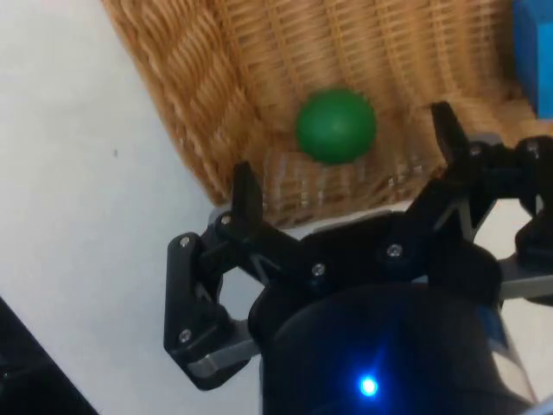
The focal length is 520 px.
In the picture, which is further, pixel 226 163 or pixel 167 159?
pixel 167 159

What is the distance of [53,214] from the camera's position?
0.388m

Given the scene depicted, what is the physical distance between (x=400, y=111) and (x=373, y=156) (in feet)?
0.099

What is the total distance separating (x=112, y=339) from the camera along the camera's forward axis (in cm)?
46.3

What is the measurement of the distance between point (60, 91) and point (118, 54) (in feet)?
0.159

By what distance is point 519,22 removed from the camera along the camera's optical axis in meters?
0.251

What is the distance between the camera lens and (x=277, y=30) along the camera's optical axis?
28.0 centimetres

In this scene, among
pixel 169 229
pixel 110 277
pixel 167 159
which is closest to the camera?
pixel 167 159

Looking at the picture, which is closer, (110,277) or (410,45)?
(410,45)

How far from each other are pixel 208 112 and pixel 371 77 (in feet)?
0.300

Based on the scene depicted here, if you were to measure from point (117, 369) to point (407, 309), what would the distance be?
1.410 ft

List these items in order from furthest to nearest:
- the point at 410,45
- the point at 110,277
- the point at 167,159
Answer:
the point at 110,277
the point at 167,159
the point at 410,45

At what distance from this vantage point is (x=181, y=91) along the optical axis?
0.855 ft

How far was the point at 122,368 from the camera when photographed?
0.486 m

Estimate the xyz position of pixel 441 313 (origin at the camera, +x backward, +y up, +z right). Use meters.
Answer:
(-0.113, -0.021, 0.035)

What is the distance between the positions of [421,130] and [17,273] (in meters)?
0.332

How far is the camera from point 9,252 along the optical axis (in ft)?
1.362

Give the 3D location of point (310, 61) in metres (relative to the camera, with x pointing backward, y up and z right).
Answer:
(-0.288, 0.085, 0.018)

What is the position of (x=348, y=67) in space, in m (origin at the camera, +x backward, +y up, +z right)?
(-0.288, 0.082, 0.038)

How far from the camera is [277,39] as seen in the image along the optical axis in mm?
283

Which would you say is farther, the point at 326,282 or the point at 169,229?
the point at 169,229

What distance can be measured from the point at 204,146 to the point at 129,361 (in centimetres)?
28.1

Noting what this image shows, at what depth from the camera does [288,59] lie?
0.947ft
